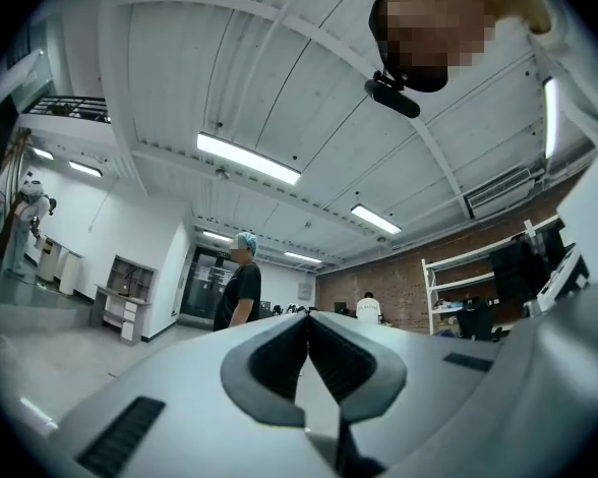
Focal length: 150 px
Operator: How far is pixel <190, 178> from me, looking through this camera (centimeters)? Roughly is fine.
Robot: About 229 cm.
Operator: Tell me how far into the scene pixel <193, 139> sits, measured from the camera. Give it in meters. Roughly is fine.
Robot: About 1.61 m.
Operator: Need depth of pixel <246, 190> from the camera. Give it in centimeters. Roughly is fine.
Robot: About 224 cm.
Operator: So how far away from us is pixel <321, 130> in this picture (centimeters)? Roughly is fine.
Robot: About 150 cm.
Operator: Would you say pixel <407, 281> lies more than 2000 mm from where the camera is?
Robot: Yes.
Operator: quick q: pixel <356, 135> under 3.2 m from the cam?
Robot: Yes.
